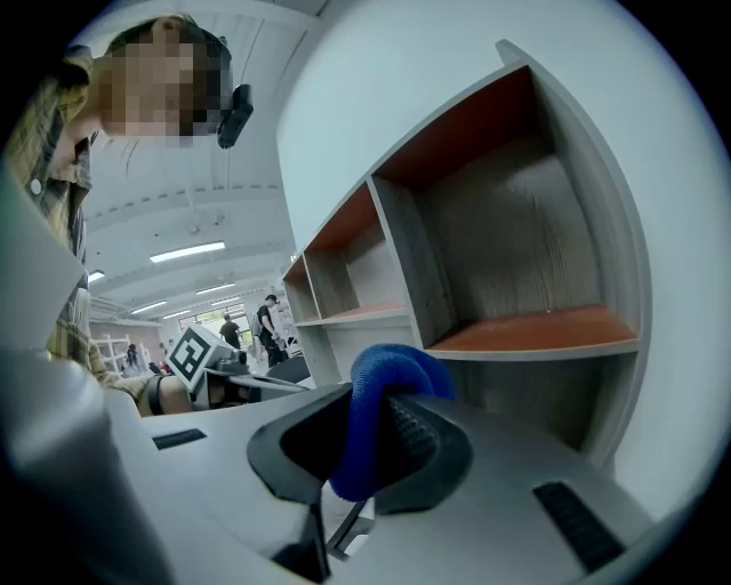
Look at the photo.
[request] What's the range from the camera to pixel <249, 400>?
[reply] ~16.2 cm.
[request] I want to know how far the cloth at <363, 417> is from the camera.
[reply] ~8.6 cm.
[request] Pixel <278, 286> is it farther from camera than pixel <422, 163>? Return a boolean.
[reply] True
